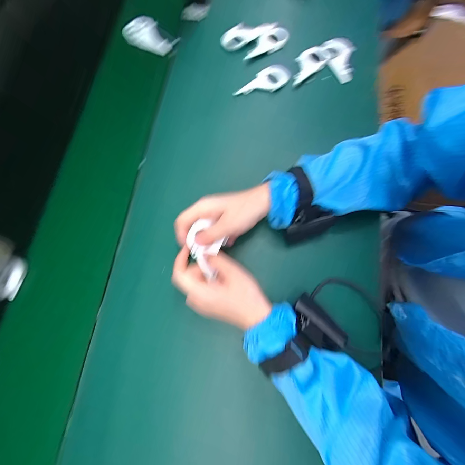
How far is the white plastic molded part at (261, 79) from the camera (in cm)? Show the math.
Endpoints: (234, 96), (282, 66)
True size ≈ 10.0 cm
Size in the image = sqrt((282 - 234)^2 + (96 - 66)^2) = 57 px
Focal length ≈ 240 px
Distance from the camera = focal length * true size / size in the image = 240 * 10.0 / 57 = 42.1 cm
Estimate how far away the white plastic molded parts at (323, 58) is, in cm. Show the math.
Endpoints: (294, 76), (353, 76)
True size ≈ 10.8 cm
Size in the image = 353 - 294 = 59 px
Distance from the camera = focal length * true size / size in the image = 240 * 10.8 / 59 = 43.9 cm
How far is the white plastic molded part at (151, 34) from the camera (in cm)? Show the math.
Endpoints: (128, 22), (169, 53)
True size ≈ 9.8 cm
Size in the image = sqrt((169 - 128)^2 + (53 - 22)^2) = 51 px
Distance from the camera = focal length * true size / size in the image = 240 * 9.8 / 51 = 46.1 cm
